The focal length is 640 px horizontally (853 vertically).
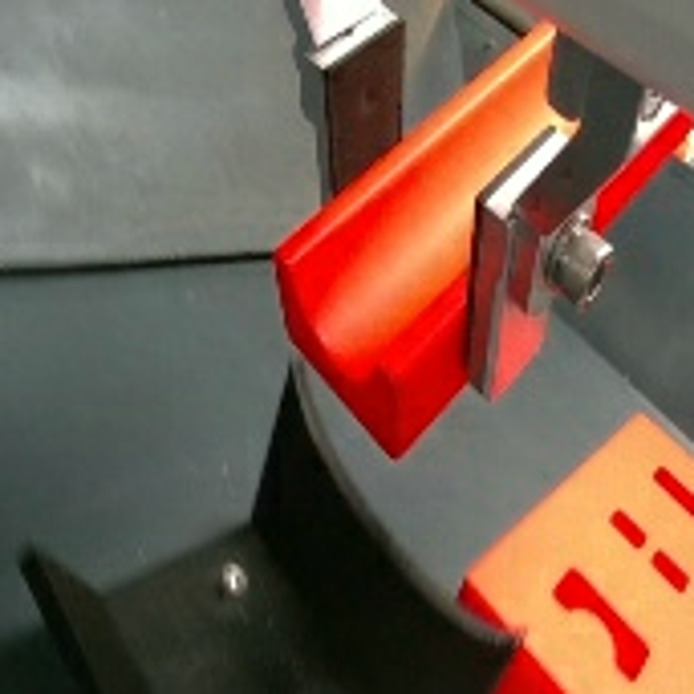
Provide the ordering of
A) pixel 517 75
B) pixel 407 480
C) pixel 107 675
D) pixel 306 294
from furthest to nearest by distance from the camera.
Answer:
pixel 407 480 → pixel 107 675 → pixel 517 75 → pixel 306 294

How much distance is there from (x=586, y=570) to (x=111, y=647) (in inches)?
7.79

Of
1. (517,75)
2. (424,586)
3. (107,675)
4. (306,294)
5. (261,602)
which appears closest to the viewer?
(306,294)

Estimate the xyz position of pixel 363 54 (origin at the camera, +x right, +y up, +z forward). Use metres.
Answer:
(0.004, 0.047, 0.139)

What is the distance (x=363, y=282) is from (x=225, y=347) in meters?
0.27

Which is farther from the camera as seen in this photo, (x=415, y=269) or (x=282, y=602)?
(x=282, y=602)

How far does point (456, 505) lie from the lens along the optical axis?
1.180 feet

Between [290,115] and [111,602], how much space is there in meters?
0.34

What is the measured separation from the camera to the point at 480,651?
0.20 meters

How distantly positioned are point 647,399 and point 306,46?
0.52 m

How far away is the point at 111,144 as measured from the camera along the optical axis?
0.40 meters

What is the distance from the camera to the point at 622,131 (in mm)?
94

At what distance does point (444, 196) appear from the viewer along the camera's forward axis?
0.455 feet

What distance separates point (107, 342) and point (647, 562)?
0.29m

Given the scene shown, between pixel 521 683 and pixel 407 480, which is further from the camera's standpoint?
pixel 407 480

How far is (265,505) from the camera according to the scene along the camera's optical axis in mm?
278

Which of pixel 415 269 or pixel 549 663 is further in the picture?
pixel 549 663

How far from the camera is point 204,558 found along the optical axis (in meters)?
0.27

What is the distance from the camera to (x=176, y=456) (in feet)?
1.01

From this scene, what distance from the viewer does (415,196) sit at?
13.7cm

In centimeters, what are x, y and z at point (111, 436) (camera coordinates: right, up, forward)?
(-11.0, -3.2, 30.4)

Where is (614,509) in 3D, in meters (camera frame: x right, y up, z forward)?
(0.141, -0.064, 0.319)

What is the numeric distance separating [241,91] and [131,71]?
8.3 cm
